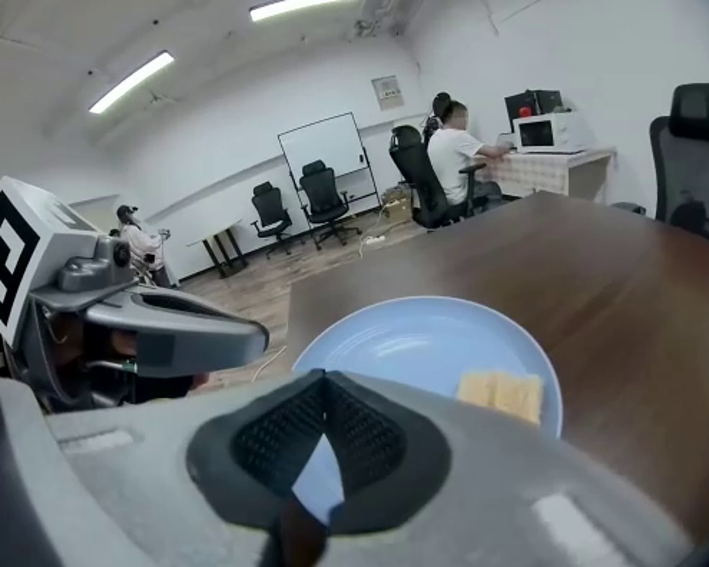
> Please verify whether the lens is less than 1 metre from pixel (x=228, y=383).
No.
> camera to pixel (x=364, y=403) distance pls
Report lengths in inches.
Maybe 3.1 inches.
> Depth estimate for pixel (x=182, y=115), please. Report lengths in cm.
Approximately 233.1 centimetres.
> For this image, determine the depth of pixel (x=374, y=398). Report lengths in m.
It's about 0.080 metres away.
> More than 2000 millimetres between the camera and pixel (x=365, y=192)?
Yes.
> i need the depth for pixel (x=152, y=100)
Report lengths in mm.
About 1847 millimetres.
